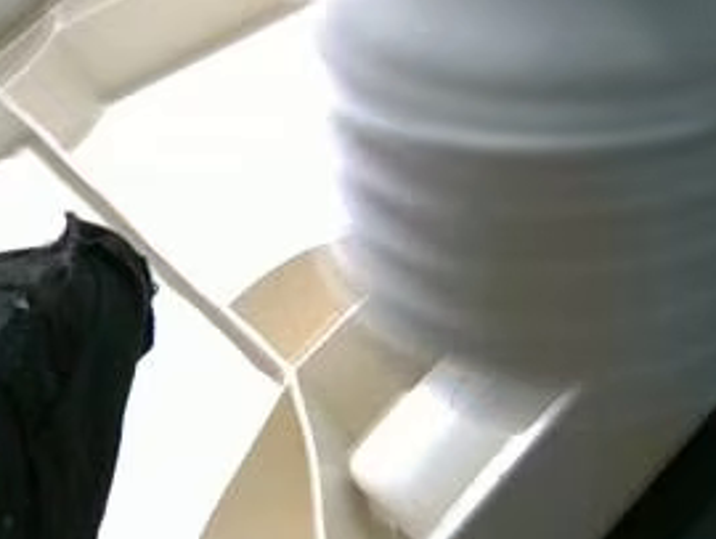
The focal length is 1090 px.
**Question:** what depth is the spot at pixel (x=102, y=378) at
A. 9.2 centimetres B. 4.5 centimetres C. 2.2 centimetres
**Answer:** A.

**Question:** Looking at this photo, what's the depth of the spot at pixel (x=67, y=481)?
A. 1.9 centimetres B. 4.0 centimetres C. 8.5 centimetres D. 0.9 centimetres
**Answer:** C.

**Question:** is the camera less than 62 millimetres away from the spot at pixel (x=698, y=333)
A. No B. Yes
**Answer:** A.

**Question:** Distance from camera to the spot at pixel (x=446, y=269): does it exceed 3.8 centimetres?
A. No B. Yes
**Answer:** B.

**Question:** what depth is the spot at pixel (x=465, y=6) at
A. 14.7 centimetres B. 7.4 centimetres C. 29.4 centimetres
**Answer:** B.

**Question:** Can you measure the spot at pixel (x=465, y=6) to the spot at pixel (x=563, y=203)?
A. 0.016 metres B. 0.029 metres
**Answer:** A.

